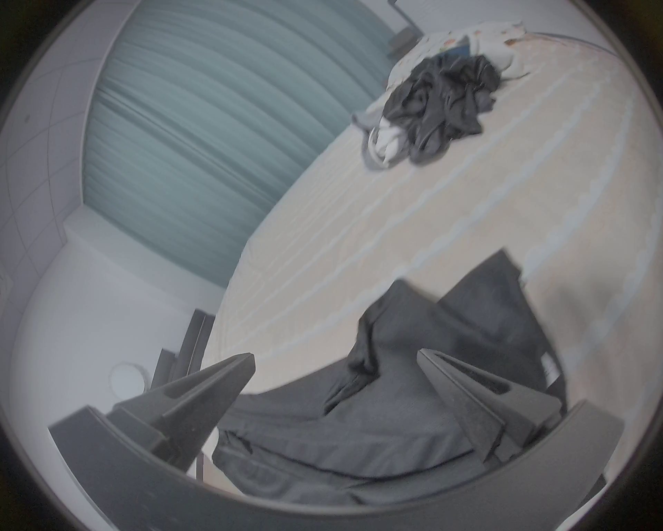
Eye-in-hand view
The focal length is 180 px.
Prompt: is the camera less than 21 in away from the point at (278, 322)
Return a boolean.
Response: True

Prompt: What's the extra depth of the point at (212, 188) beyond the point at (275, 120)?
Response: 11.4 in.

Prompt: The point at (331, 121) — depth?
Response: 43.3 in.

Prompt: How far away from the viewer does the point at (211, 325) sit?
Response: 75.3 in.

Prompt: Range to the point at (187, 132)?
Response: 38.4 in.

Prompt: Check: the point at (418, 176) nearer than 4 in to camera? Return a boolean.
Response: False

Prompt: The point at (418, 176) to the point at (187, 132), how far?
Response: 69.2 in.

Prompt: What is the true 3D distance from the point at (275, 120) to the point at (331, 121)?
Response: 16.4 in.

